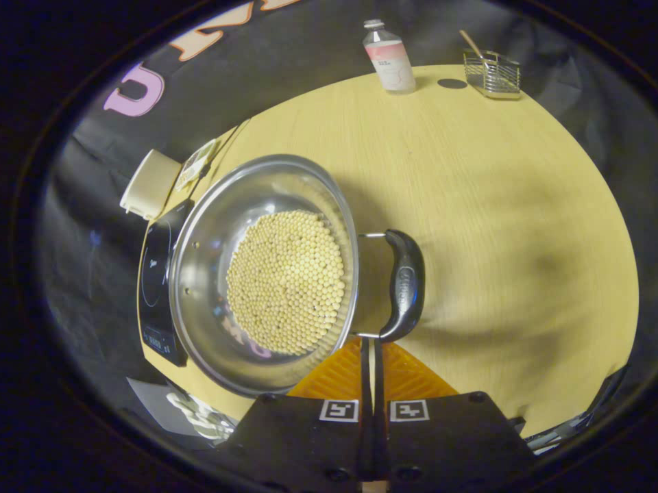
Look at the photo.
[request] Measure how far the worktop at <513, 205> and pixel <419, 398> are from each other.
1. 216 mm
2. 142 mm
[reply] 1. 216 mm
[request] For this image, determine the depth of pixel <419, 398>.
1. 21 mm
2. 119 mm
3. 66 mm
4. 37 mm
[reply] 3. 66 mm
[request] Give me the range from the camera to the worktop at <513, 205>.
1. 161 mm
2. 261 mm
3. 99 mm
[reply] 1. 161 mm
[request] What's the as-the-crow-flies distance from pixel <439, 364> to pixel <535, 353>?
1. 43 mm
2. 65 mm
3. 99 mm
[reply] 3. 99 mm
